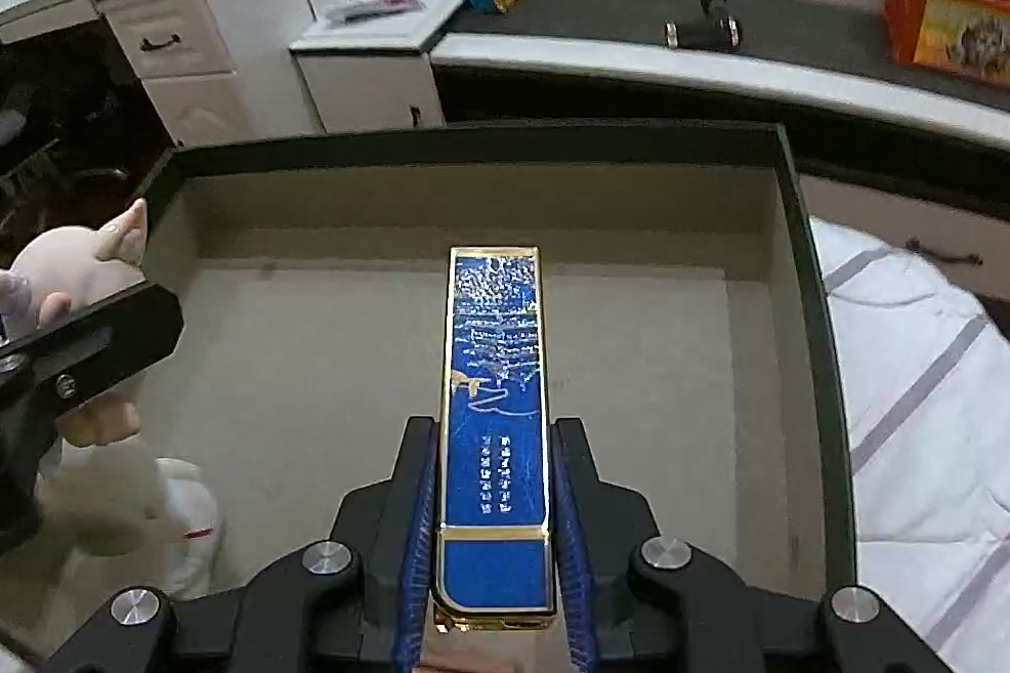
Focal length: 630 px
larger camera distance the blue-gold lighter or the orange toy bin:
the orange toy bin
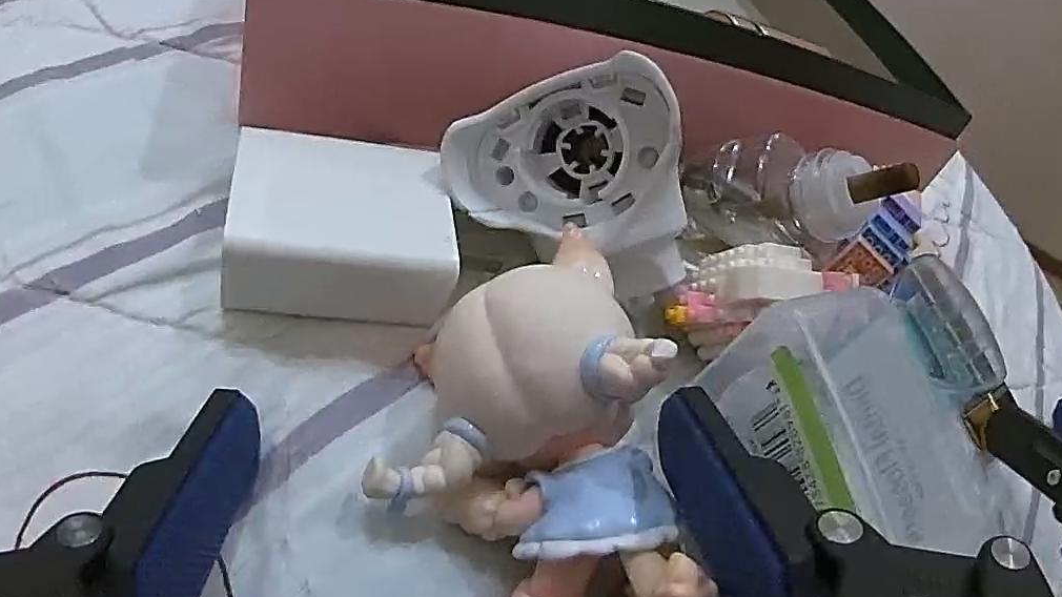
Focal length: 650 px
larger camera distance the white box or the baby doll:
the white box
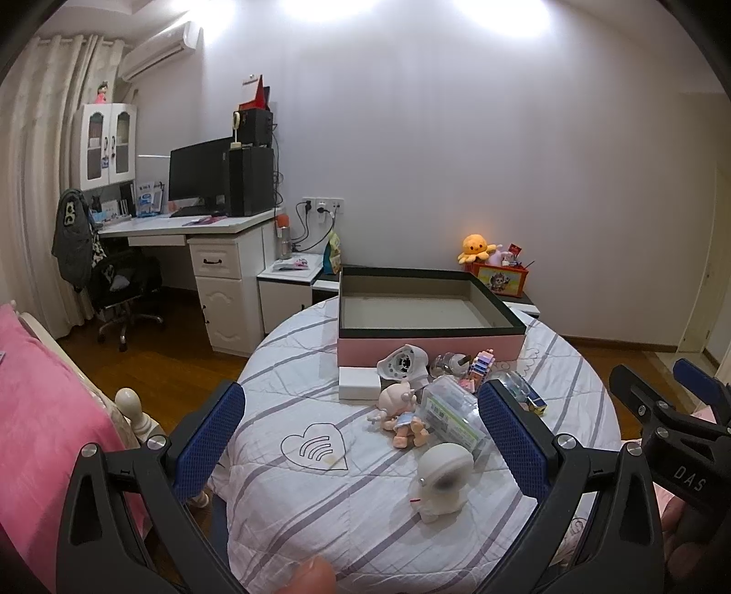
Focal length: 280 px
larger camera distance the striped white cloth or the white box:
the white box
